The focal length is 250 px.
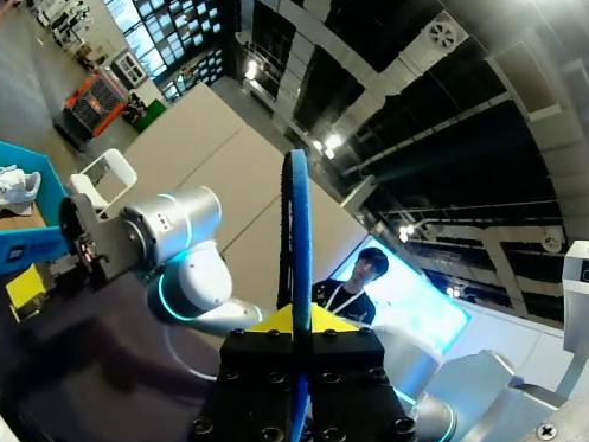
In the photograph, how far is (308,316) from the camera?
92 millimetres

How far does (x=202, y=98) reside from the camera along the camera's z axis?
224.0 centimetres

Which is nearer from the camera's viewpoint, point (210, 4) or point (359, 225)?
point (359, 225)

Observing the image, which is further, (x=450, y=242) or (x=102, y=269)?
(x=450, y=242)

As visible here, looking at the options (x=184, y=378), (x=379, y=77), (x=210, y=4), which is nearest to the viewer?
(x=184, y=378)

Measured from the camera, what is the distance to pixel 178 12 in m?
5.089

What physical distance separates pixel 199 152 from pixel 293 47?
585.2 cm

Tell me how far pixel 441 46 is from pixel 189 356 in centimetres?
538.5

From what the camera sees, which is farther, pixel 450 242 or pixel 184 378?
pixel 450 242

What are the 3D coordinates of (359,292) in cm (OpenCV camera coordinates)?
(36.9, 41.0, 136.4)

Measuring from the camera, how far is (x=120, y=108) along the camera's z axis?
2575mm

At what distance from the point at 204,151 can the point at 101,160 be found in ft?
3.476

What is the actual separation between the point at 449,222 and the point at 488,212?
1598 mm

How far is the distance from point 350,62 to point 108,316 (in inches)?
251.53

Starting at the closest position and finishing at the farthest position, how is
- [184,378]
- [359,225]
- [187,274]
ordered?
[187,274] < [184,378] < [359,225]

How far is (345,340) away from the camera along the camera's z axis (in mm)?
82

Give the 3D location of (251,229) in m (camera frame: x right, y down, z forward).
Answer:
(-0.364, 0.072, 2.119)

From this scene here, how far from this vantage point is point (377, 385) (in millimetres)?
64

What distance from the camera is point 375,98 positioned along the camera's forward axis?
5.444 meters

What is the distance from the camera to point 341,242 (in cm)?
207.5

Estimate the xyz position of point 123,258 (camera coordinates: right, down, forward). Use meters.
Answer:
(-0.200, 0.047, 0.243)

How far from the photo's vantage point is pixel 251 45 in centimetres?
708.1

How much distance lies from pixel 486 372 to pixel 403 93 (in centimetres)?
603.4
